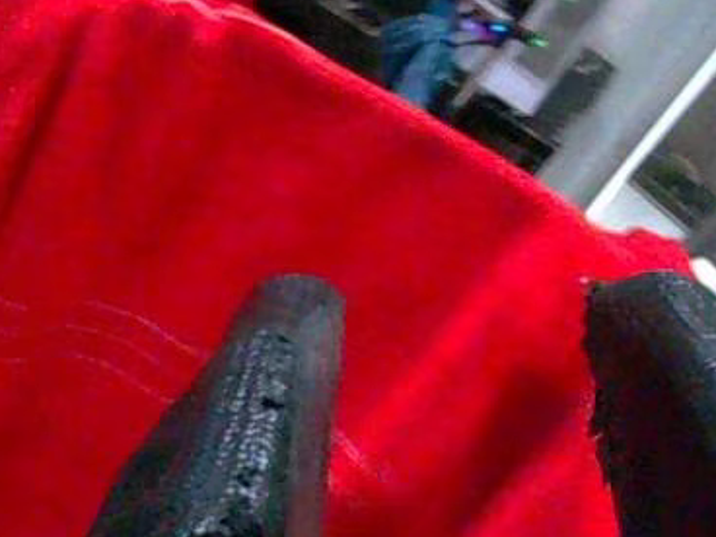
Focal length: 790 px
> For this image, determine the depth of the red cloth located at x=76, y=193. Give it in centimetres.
I'd say 14.8 cm.
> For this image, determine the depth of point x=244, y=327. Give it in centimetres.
I'd say 8.2 cm.
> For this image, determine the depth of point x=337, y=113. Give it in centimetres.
I'd say 13.0 cm.
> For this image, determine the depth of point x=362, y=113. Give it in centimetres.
I'd say 12.8 cm.
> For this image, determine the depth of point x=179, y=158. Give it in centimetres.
I'd say 14.2 cm.
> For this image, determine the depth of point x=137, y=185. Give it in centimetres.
I'd say 14.6 cm.
